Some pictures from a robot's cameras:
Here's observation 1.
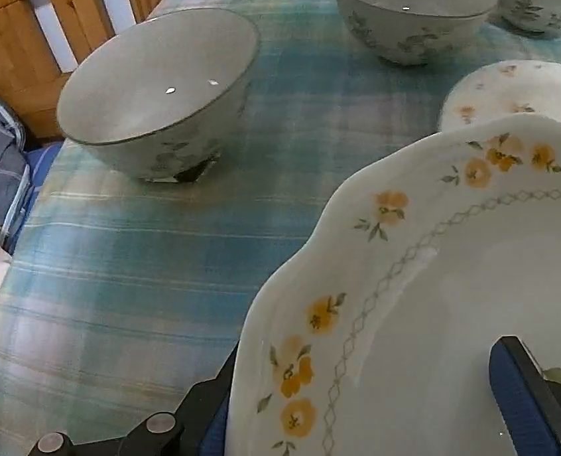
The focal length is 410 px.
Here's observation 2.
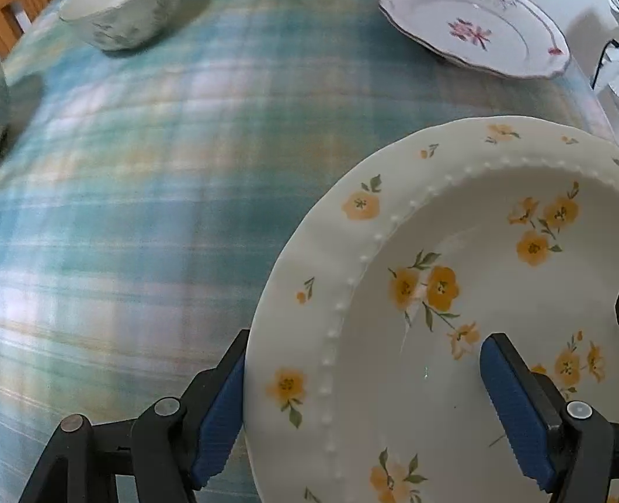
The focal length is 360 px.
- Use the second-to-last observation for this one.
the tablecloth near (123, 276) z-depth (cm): 22
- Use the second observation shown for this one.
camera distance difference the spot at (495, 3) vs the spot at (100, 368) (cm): 8
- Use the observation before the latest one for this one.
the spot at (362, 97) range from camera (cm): 27
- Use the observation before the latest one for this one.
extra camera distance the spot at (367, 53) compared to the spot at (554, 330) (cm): 19
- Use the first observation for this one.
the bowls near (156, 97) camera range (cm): 25
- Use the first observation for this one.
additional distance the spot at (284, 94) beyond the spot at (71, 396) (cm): 10
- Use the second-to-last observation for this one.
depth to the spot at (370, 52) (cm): 30
